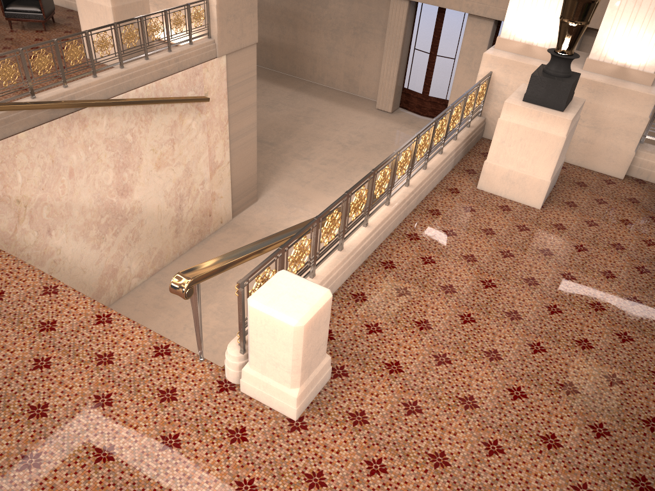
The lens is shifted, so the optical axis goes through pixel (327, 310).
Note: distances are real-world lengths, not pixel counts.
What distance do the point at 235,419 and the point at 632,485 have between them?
2.49 metres

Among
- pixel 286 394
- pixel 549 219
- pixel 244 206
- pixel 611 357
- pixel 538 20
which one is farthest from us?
pixel 244 206

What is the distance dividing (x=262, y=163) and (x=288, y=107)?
10.4 ft

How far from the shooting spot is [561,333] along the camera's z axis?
446 centimetres

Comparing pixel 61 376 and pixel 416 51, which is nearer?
pixel 61 376

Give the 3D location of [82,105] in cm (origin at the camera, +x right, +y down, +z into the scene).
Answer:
(-285, -238, 655)

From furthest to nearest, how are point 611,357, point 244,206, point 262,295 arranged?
point 244,206 > point 611,357 > point 262,295

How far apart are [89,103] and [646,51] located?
20.5 ft

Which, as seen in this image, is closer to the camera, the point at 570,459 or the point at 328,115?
the point at 570,459

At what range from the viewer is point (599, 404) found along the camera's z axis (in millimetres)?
3932

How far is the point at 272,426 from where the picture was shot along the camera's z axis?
141 inches

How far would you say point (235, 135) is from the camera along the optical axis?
31.8 feet

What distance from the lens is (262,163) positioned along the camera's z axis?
40.5 feet

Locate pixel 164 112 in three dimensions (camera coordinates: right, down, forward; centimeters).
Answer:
(-232, -281, 801)

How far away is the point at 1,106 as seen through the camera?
18.8ft

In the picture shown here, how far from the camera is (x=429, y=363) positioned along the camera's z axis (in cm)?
410

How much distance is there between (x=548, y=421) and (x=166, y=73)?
22.2ft

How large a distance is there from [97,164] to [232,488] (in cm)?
560

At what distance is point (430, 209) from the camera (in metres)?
5.71

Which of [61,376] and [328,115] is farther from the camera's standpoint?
[328,115]

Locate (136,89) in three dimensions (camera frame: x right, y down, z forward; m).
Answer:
(-2.51, -2.91, 7.41)

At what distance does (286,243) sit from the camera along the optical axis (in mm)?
3718

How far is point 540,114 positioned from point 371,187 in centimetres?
202
